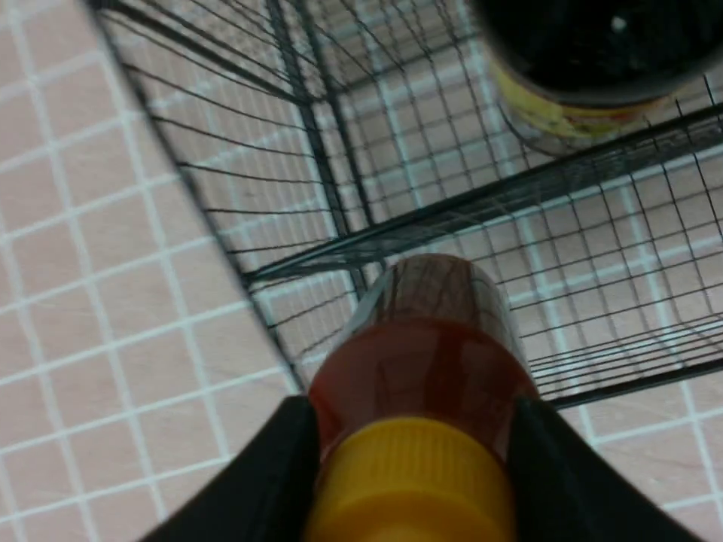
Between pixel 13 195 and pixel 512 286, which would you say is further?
pixel 13 195

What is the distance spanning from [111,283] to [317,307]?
0.124 metres

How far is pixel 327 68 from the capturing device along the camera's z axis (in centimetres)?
35.6

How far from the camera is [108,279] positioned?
1.295ft

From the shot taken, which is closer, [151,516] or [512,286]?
[512,286]

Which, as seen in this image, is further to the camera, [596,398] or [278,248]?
[278,248]

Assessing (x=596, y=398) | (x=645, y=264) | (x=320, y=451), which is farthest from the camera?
(x=645, y=264)

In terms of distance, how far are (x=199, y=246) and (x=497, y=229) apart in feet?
0.532

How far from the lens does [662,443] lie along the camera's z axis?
323mm

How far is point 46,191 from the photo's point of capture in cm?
40.3

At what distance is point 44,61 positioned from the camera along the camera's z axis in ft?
1.314

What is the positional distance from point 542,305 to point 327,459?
0.249 metres

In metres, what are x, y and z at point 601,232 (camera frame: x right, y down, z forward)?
(0.117, -0.019, 0.326)

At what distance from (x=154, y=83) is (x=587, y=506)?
36.0 cm

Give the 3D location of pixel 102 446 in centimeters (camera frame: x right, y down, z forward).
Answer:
(-14.8, 10.1, 40.0)

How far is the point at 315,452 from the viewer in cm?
10.7

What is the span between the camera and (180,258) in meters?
0.383

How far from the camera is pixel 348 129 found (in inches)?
13.94

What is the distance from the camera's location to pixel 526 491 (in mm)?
101

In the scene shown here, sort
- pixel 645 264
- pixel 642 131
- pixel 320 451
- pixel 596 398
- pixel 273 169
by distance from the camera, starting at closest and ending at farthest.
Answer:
pixel 320 451 → pixel 642 131 → pixel 596 398 → pixel 645 264 → pixel 273 169

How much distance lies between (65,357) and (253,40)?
209 mm

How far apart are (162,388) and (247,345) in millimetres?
57

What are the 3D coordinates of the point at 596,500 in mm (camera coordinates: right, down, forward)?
(28, 28, 80)
